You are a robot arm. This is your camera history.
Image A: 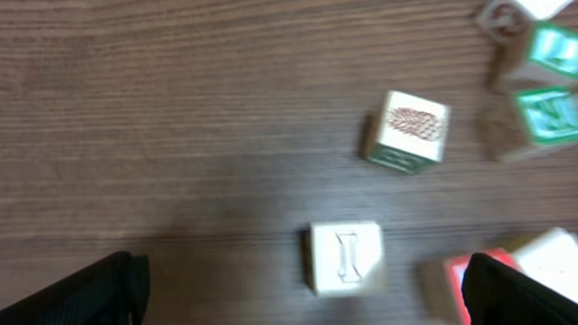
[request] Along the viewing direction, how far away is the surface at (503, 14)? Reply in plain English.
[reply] About 7.3 inches.
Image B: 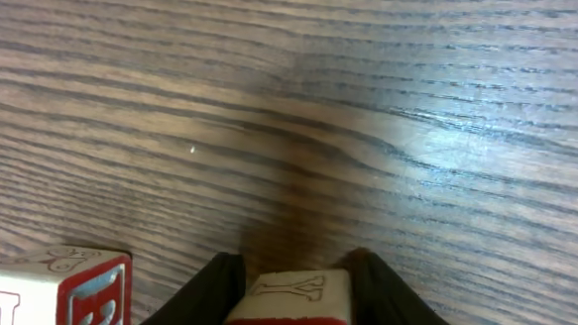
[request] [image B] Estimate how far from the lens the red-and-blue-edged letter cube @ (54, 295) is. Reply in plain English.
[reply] That's 3.3 inches.
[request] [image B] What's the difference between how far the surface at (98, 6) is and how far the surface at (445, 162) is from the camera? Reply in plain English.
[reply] 0.9 inches more distance.
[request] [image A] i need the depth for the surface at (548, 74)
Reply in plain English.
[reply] Around 6.6 inches.
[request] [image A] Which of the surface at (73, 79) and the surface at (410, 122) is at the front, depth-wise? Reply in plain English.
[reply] Closer: the surface at (410, 122)
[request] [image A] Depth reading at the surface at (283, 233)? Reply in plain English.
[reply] Maybe 6.6 inches.
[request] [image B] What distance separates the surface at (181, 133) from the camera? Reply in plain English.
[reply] Its depth is about 4.3 inches.
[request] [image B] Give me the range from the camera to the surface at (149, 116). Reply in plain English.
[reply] Its depth is about 4.4 inches.
